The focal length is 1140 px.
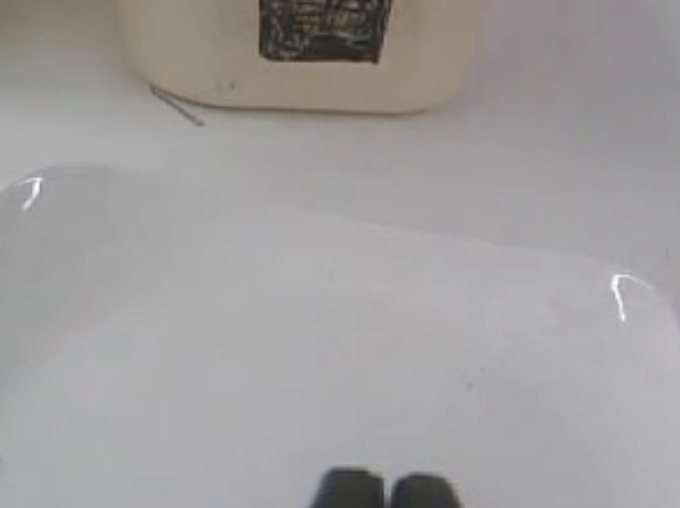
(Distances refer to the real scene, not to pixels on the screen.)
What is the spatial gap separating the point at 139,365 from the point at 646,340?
16.4 cm

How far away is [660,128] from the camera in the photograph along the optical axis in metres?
0.53

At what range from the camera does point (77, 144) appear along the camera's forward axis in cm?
47.1

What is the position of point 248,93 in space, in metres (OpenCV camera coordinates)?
(-0.039, -0.070, 0.495)

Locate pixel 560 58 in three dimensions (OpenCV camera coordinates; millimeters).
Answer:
(115, -101, 586)

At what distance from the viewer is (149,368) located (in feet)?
1.18

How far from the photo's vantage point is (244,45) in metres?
0.47

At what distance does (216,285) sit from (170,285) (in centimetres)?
1.6

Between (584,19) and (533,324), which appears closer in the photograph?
(533,324)

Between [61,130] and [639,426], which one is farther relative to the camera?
[61,130]

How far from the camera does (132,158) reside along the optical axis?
18.31 inches

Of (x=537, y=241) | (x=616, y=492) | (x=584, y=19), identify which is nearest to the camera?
(x=616, y=492)

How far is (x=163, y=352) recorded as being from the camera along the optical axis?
1.205 ft

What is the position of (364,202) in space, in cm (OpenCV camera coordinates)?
(1.0, -2.1, 45.7)

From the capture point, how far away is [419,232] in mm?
403

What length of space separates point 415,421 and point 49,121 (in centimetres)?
22.2

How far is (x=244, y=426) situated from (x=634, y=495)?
11.8cm

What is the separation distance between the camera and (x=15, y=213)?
37.8 centimetres

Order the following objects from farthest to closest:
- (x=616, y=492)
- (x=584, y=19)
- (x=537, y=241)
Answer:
(x=584, y=19) > (x=537, y=241) > (x=616, y=492)

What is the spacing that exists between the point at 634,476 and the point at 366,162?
194 millimetres

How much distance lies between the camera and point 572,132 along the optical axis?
0.52 metres

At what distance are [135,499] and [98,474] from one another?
0.57 inches
